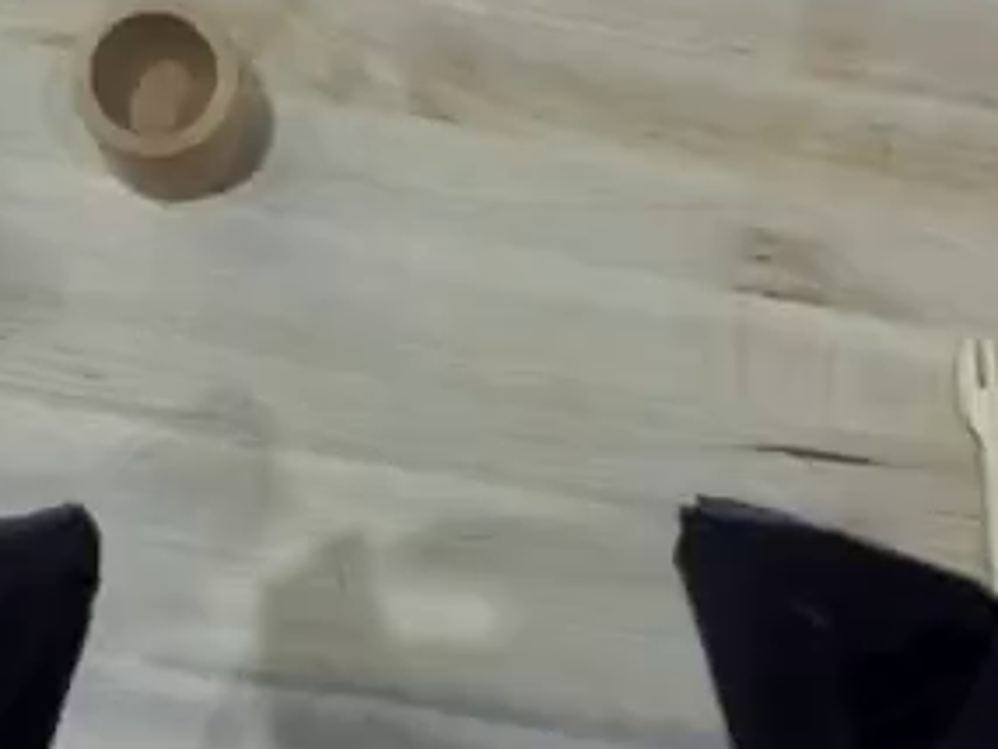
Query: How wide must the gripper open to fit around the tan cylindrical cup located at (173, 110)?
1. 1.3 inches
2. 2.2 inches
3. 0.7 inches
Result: 2
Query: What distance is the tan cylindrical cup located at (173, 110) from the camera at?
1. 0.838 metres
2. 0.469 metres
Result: 2
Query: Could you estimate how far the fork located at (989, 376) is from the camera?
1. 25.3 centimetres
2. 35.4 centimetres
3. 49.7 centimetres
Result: 3
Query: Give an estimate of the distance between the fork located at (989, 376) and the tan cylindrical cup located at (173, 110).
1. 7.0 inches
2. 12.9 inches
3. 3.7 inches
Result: 2
